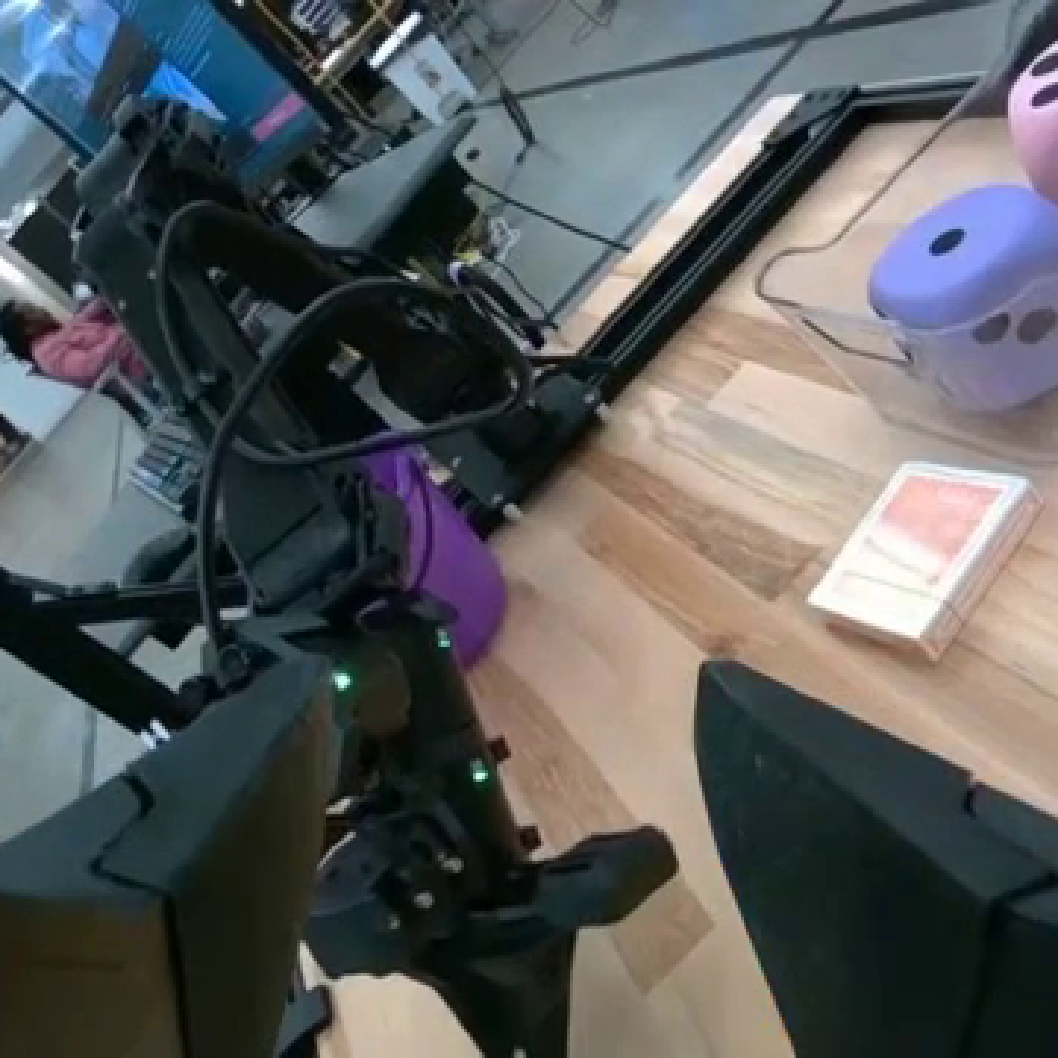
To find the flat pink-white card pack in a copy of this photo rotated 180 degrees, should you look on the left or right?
left
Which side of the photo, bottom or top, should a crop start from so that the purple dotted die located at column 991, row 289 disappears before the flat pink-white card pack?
top
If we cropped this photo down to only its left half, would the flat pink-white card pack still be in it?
no
